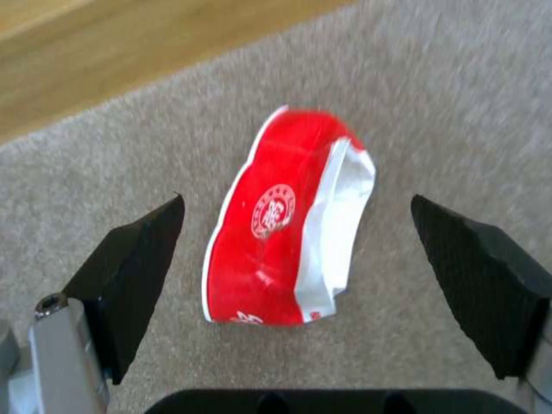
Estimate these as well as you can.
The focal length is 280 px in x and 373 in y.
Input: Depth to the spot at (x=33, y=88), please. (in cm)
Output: 34.3
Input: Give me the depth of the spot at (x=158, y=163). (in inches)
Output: 12.8
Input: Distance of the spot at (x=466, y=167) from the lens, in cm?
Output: 24.8
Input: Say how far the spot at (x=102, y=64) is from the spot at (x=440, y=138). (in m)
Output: 0.385
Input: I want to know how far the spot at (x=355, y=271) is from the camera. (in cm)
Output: 24.3
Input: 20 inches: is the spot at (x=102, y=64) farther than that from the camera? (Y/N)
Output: N.
